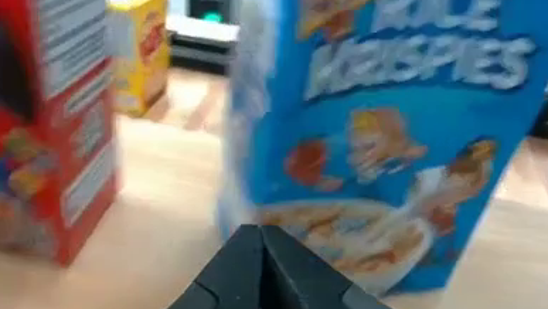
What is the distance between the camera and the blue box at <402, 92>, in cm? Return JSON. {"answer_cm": 11.0}
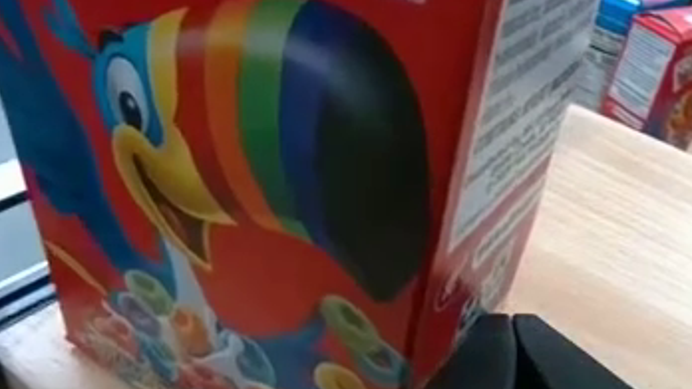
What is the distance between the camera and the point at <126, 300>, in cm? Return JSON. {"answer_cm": 12.0}
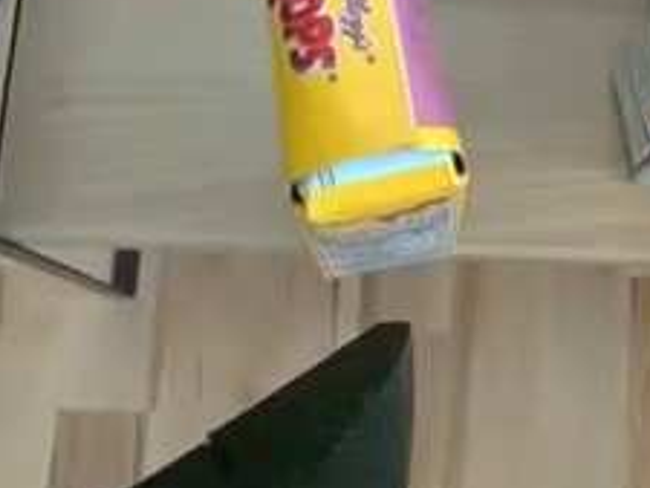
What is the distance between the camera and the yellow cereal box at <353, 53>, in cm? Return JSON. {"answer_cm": 19.0}
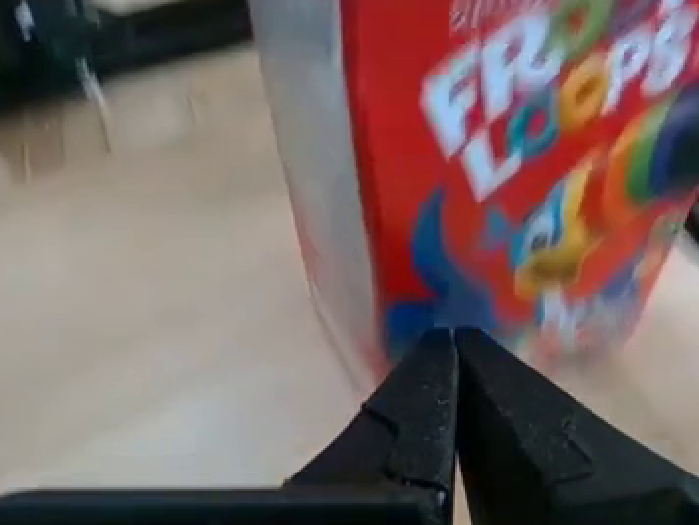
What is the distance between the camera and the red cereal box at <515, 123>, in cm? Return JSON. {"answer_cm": 8.8}
